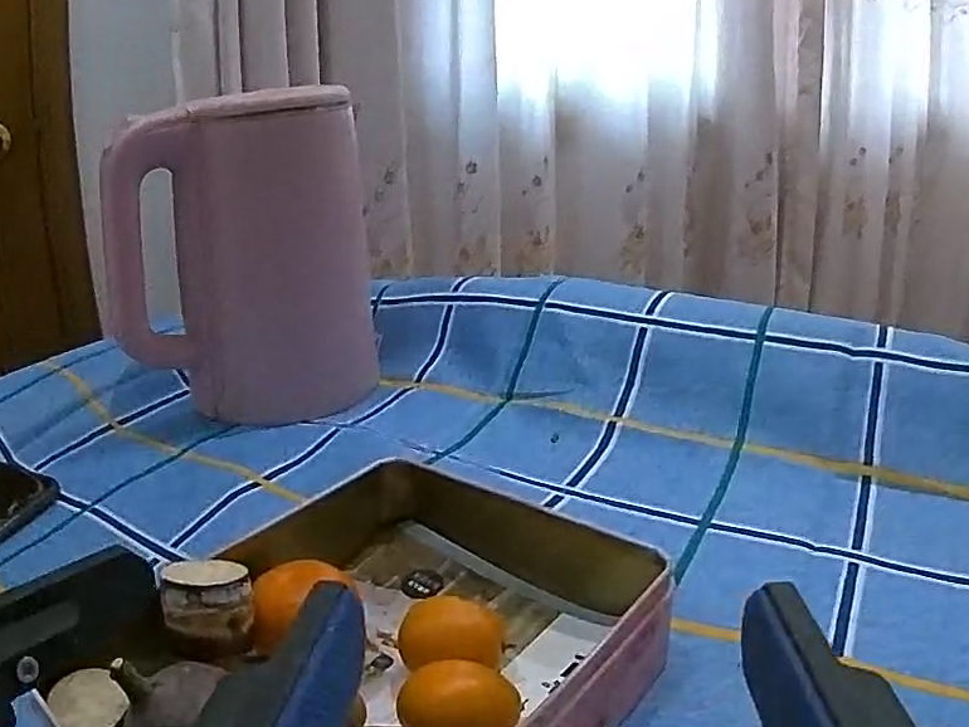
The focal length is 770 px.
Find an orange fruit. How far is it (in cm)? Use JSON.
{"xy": [446, 628], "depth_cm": 26.6}
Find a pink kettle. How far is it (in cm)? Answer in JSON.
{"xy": [277, 344], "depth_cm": 47.5}
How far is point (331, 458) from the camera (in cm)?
44.1
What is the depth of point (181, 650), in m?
0.240
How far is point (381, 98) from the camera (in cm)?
104.7
